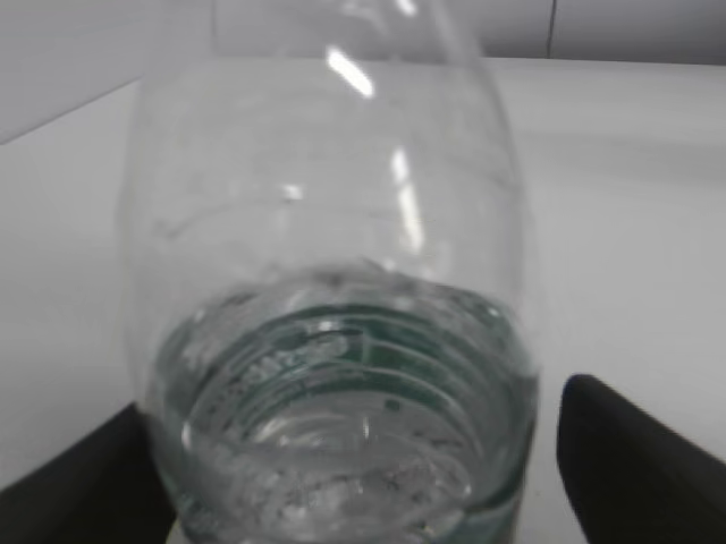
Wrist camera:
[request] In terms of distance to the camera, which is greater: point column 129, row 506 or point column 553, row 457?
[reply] point column 553, row 457
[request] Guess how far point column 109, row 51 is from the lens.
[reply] 52.0 cm
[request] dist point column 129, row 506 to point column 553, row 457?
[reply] 12.2 cm
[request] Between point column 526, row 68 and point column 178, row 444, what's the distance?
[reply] 51.2 cm
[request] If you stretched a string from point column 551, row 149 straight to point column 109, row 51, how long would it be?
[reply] 40.7 cm
